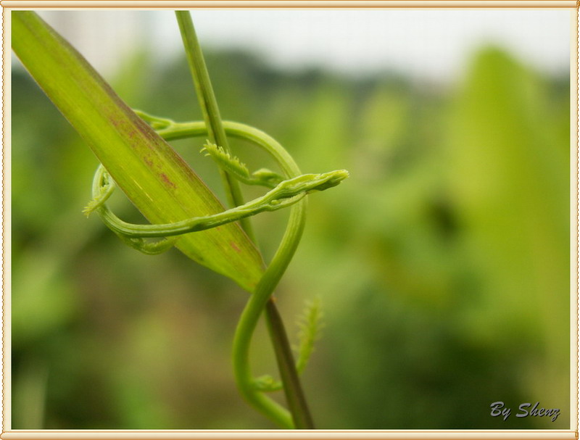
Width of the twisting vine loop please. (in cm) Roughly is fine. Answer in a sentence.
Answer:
From the image, the width of the twisting vine loop is estimated at 4 cm.
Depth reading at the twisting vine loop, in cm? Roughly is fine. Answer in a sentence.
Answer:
The image puts the twisting vine loop at a depth of 16 cm.
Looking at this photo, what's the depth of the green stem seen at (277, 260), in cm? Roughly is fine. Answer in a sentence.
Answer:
The camera depth at the green stem seen at (277, 260) is 17 cm.
